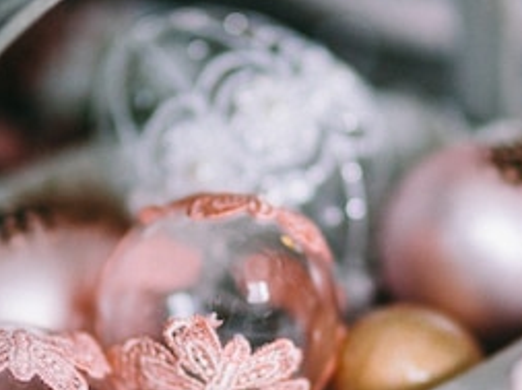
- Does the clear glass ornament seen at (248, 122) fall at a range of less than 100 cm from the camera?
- yep
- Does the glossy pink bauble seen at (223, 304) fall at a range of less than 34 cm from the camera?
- nope
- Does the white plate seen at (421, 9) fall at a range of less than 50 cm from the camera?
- nope
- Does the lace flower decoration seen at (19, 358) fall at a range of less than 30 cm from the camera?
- nope
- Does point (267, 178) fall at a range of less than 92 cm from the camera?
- yep
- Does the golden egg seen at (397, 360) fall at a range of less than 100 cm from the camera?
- yep
